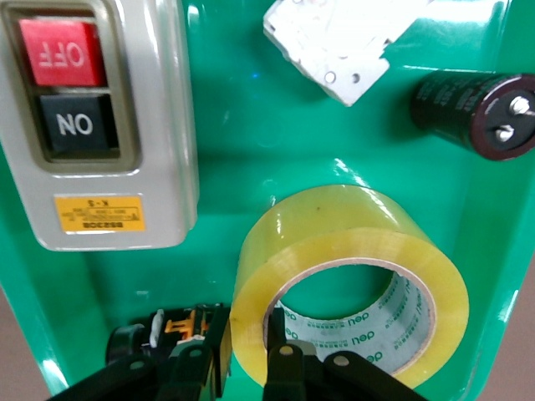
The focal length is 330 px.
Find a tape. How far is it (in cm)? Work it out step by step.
Position in the image: (333, 225)
Opposite edges: (235, 283), (464, 288)
Apparent size = √((464 - 235)² + (288 - 283)²) = 229 px
Real size ≈ 10.1 cm
Depth = focal length × real size / apparent size = 330 × 10.1 / 229 = 14.6 cm
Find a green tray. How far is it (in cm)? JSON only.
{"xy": [276, 139], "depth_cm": 16.0}
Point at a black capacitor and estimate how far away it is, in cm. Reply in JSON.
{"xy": [480, 110], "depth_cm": 11.1}
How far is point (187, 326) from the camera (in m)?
0.187
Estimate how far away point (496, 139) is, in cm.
11.5
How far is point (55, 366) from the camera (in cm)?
17.4
